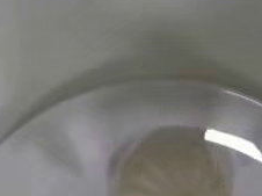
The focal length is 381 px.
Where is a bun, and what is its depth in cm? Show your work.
Position in the image: (172, 195)
Edge pixels: (111, 192), (231, 192)
Apparent span = 231 - 111 = 120 px
Physical span ≈ 8.5 cm
Distance from the camera = focal length * physical span / apparent span = 381 * 8.5 / 120 = 27.0 cm
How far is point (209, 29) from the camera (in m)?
0.276
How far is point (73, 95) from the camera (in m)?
0.262
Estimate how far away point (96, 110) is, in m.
0.243
